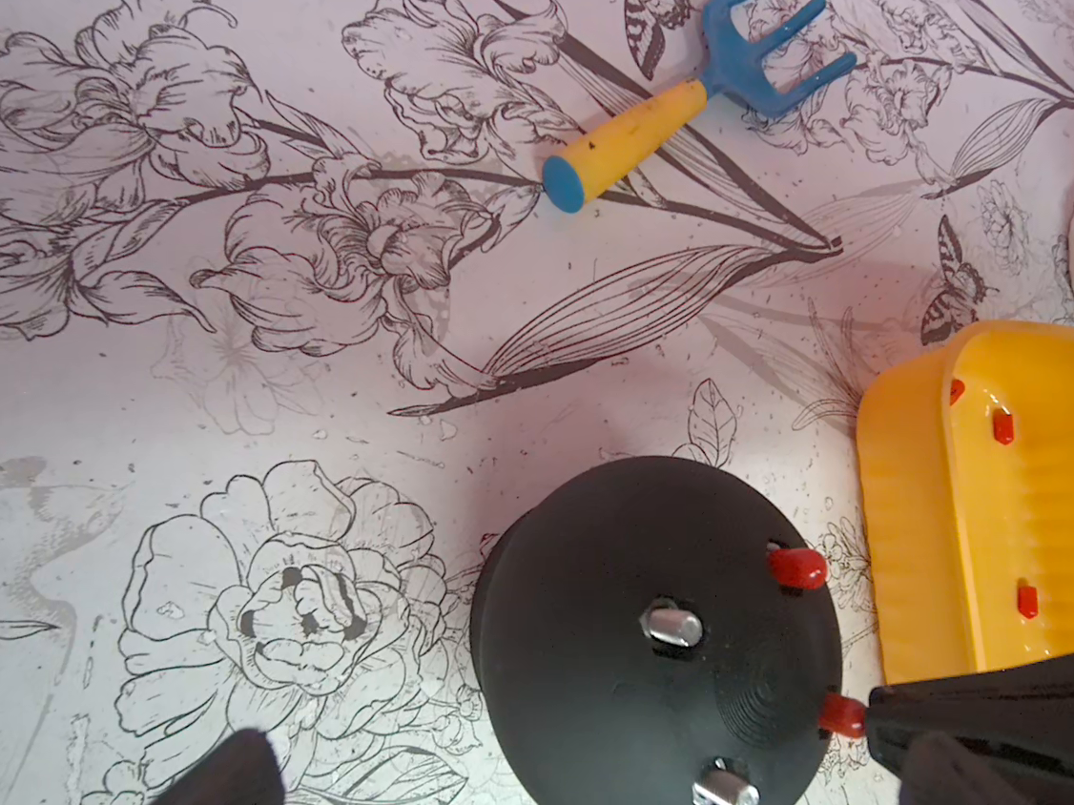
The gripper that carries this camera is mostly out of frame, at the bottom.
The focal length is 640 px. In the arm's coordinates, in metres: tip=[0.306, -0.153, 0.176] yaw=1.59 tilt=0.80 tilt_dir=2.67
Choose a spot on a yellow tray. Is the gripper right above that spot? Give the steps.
Yellow tray: pixel (899, 490)
Going straight down, the gripper lands at: (398, 644)
Offset right in the image ≈ 0.233 m
Offset up in the image ≈ 0.060 m
Image right, in the arm's axes = (cos(yaw), sin(yaw)) = (cos(1.59), sin(1.59)) = (-0.019, 1.000)
Image up, in the arm's axes = (-sin(yaw), cos(yaw)) = (-1.000, -0.019)
Move = offset right × image right + offset up × image up = 0.233 × (-0.019, 1.000) + 0.060 × (-1.000, -0.019) = (-0.064, 0.232) m
New position = tip + move = (0.306, -0.153) + (-0.064, 0.232) = (0.242, 0.079) m
Length of the move = √((-0.064)² + 0.232²) = 0.241 m
Lined up (within 0.02 m)? 0.241 ≥ 0.02, so no
